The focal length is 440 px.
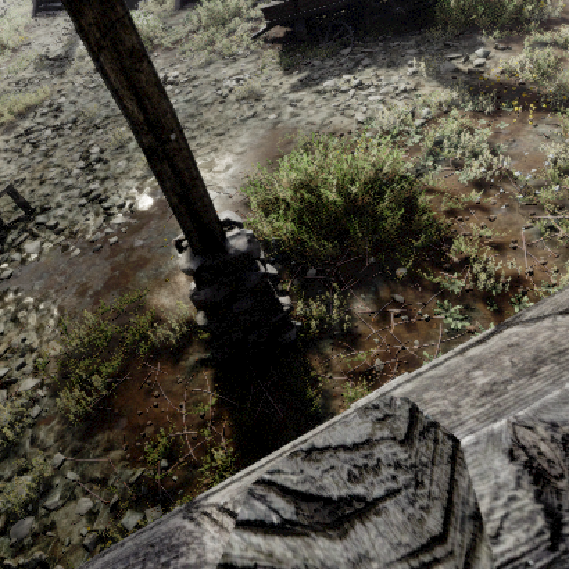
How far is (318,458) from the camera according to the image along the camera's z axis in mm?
1077

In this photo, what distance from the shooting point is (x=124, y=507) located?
143 inches

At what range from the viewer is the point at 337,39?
7.67m

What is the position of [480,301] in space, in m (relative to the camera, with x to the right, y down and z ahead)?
(1.68, 0.11, 4.08)

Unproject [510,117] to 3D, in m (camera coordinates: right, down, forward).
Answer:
(2.75, -2.09, 5.50)

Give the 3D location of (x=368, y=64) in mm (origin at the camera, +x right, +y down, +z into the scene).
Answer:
(1369, -3637, 7020)

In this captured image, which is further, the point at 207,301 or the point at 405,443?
the point at 207,301

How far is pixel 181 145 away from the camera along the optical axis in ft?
8.68

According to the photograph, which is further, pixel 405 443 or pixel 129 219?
pixel 129 219

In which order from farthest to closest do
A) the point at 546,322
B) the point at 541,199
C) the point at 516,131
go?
the point at 516,131 → the point at 541,199 → the point at 546,322

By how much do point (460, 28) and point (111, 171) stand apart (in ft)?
20.4

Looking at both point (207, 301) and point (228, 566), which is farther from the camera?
point (207, 301)

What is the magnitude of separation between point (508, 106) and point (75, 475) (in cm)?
621

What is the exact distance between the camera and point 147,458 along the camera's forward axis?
3815 millimetres

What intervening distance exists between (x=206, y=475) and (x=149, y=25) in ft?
36.1

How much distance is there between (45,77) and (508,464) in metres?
12.8

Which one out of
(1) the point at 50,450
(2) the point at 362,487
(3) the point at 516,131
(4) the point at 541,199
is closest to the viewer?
(2) the point at 362,487

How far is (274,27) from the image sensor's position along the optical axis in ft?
27.8

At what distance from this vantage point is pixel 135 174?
653 cm

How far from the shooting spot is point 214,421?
383cm

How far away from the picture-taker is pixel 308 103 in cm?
672

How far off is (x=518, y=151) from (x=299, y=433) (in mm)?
3923

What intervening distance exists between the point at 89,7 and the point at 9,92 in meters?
10.9
